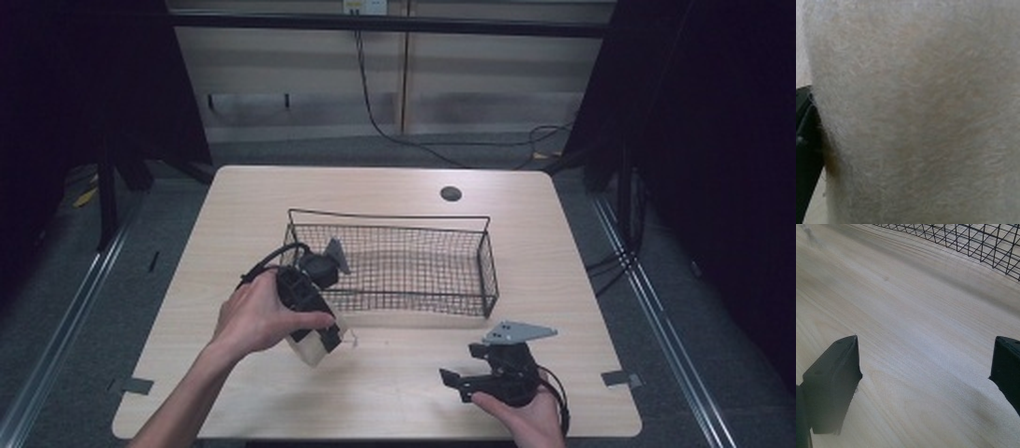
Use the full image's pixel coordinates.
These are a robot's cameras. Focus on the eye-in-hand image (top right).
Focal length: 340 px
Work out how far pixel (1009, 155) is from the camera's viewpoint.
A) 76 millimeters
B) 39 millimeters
A) 76 millimeters
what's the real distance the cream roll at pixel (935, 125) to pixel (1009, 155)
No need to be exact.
18 millimeters
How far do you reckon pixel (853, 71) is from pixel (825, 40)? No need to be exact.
9 millimeters
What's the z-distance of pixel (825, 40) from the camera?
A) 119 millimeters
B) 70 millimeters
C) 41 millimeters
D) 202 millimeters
B) 70 millimeters
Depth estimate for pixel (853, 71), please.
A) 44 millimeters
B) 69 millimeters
B) 69 millimeters
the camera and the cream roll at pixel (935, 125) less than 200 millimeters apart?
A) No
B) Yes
B) Yes
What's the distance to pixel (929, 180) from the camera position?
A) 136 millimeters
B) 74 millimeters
B) 74 millimeters
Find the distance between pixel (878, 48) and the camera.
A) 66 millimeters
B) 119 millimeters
A) 66 millimeters
